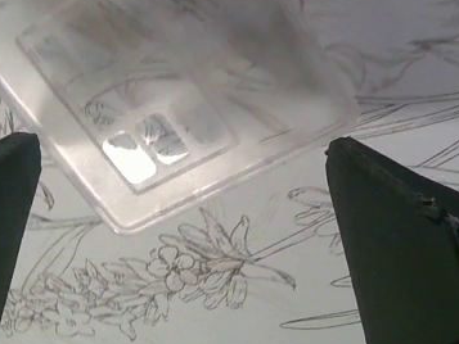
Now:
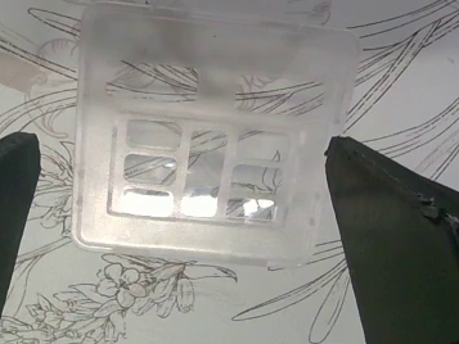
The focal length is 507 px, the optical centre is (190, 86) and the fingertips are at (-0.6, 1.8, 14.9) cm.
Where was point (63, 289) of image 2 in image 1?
[113, 260]
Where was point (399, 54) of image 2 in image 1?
out of view
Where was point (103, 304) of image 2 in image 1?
[150, 283]
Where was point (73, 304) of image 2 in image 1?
[120, 277]
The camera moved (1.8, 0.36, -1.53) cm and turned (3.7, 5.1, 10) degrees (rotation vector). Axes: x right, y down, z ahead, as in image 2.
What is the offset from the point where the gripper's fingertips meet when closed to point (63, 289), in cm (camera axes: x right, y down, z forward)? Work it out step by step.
Match in image 1: (113, 260)
Lens distortion: small
With the camera's turn undone = (113, 260) rotated by (-3.7, -5.1, -10) degrees = (100, 316)
Shift in x = 100 − 63 = 37 px
Pixels from centre = 100 − 190 = -90 px
Depth = (focal length × move right − pixels from centre × move ahead) ÷ shift = (507 × 1.8 − (-90) × (-1.53)) ÷ 37 = (912.6 − 137.7) ÷ 37 = 774.9 ÷ 37 = 20.9 cm
Right of the camera = (x − centre x) × depth ÷ focal length = (63 − 190) × 20.9 ÷ 507 = -5.2 cm
Down from the camera = (y − centre y) × depth ÷ focal length = (289 − 86) × 20.9 ÷ 507 = 8.4 cm
From the fingertips = (right, down, depth) − fingertips = (-5.2, 8.4, 20.9) − (-0.6, 1.8, 14.9) = (-4.6, 6.6, 6.0) cm
If I closed now, would that point be between the fingertips? no
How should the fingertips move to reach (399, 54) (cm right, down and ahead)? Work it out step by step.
Match in image 1: out of view, so can't triangulate
Estimated depth ≈ 17.5 cm
Right of the camera = (x − centre x) × depth ÷ focal length = (399 − 190) × 17.5 ÷ 507 = 7.2 cm
Down from the camera = (y − centre y) × depth ÷ focal length = (54 − 86) × 17.5 ÷ 507 = -1.1 cm
From the fingertips = (right, down, depth) − fingertips = (7.2, -1.1, 17.5) − (-0.6, 1.8, 14.9) = (7.8, -2.9, 2.6) cm
If I closed now, would that point be between the fingertips? no
